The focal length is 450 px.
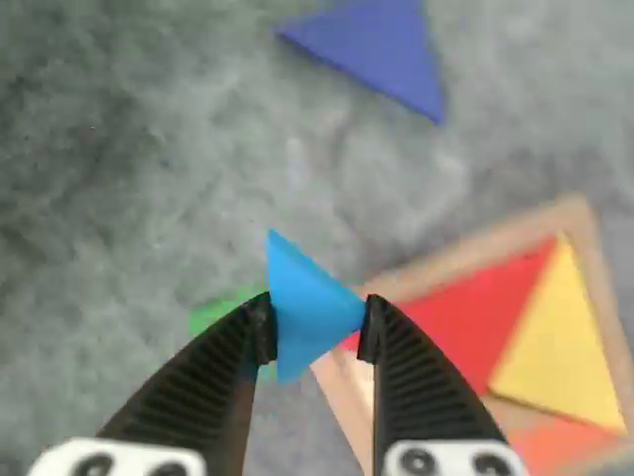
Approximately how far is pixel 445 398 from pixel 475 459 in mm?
15

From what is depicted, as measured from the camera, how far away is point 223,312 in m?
0.172

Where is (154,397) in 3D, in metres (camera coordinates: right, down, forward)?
(-0.033, 0.030, 0.086)

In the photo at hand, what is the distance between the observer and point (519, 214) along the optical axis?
0.571 feet

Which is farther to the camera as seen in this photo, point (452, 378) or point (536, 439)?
point (536, 439)

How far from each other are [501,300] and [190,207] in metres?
0.123

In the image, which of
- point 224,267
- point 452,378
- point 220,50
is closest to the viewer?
point 452,378

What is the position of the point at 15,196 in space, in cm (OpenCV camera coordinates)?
(-11.0, -1.5, 15.9)

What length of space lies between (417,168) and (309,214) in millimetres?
44

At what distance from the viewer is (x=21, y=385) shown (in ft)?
0.580

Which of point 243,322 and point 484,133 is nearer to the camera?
point 243,322

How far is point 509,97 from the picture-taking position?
0.162m

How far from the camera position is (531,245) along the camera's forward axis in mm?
168

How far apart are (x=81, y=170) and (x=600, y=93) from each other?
18.9cm

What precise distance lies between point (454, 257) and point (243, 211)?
3.18 inches

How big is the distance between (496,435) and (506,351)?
0.350ft

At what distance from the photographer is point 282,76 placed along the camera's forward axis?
15.5cm

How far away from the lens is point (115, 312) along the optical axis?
0.172m

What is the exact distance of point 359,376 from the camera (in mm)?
185

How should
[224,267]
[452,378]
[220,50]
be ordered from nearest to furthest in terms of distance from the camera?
[452,378], [220,50], [224,267]

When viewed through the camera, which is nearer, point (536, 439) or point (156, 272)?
point (156, 272)

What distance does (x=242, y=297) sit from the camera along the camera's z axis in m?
0.175

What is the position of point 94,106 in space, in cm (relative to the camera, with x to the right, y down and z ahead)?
(-7.9, -4.5, 15.3)
